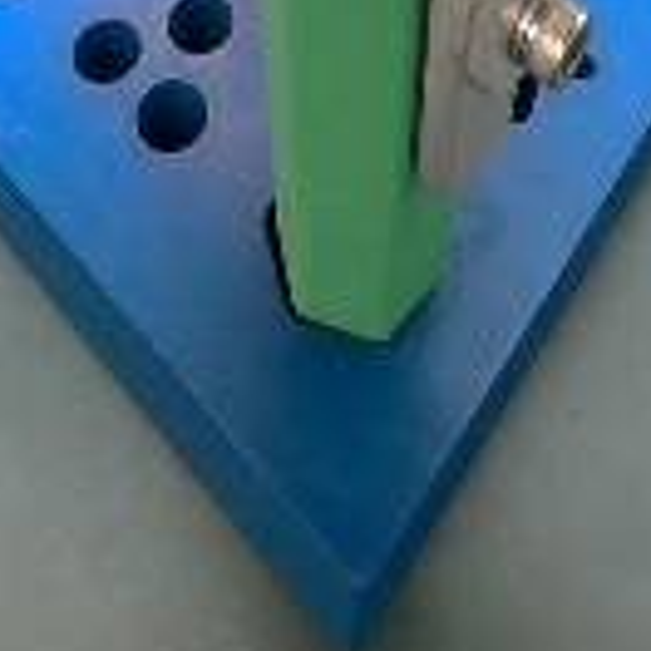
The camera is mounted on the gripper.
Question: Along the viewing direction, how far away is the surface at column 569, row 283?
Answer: Close to 20.9cm.

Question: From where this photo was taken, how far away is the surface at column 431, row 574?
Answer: I'd say 20.5cm.

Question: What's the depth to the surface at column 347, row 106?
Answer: The surface at column 347, row 106 sits about 13.1cm away.

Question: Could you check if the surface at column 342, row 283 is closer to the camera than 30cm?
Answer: yes

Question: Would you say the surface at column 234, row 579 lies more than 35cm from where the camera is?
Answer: no

